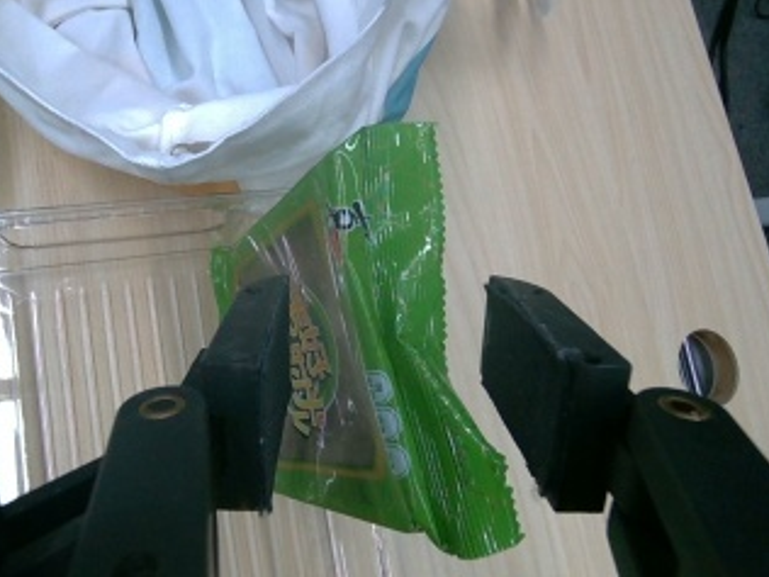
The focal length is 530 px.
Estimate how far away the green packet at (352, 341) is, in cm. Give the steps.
Actual span ≈ 10.3 cm
Endpoints: (316, 168), (392, 526)
Span in pixels = √((392 - 316)² + (526 - 168)²) = 366 px
Distance = focal length × actual span / span in pixels = 530 × 10.3 / 366 = 14.9 cm
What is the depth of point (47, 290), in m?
0.244
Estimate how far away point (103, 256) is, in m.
0.253
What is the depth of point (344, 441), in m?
0.165
